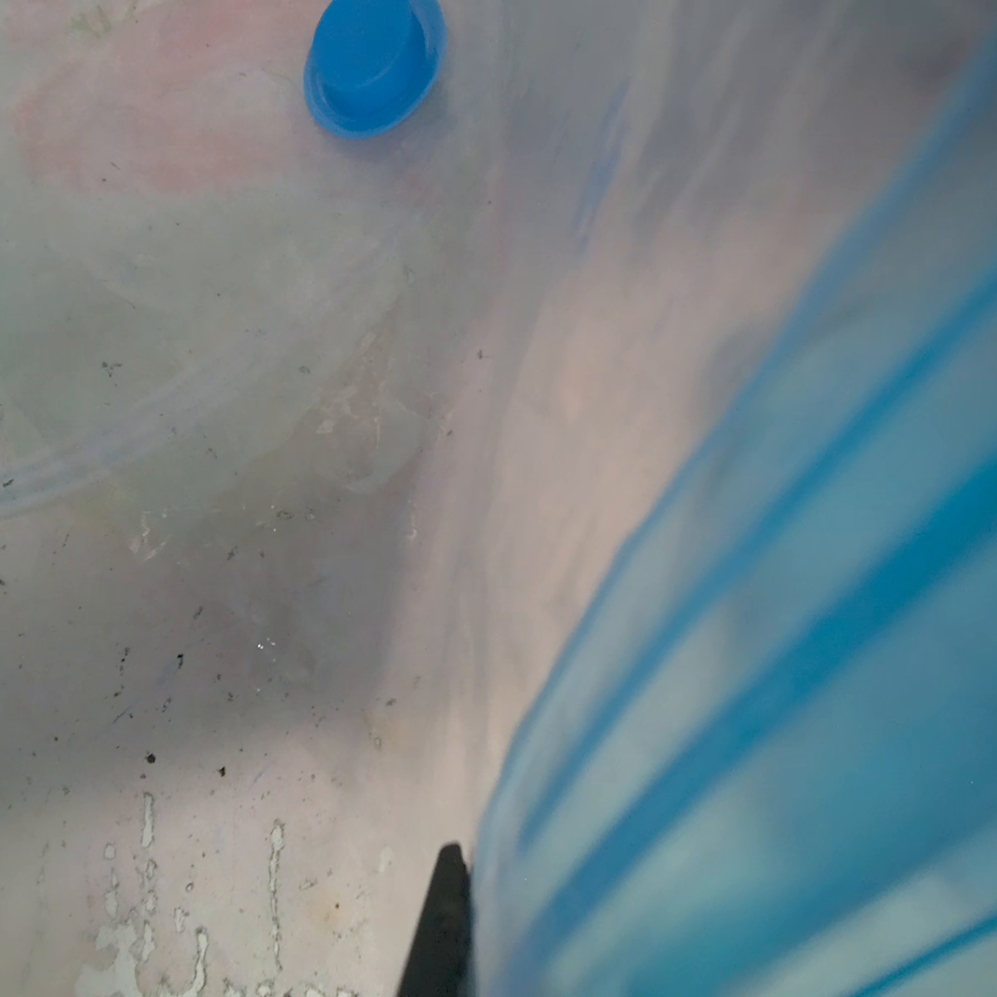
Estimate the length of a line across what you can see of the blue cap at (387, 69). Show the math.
Physical size ≈ 4.5 cm
Endpoints: (305, 69), (439, 69)
Size in the image = 439 - 305 = 134 px
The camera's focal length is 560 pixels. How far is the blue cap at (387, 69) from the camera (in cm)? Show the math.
Distance = focal length * physical size / size in the image = 560 * 4.5 / 134 = 18.8 cm
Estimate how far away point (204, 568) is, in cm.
19.1
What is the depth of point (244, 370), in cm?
19.4
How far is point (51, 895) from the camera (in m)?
0.188
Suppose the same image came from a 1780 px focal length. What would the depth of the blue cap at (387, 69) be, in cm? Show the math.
Distance = focal length * physical size / size in the image = 1780 * 4.5 / 134 = 59.8 cm
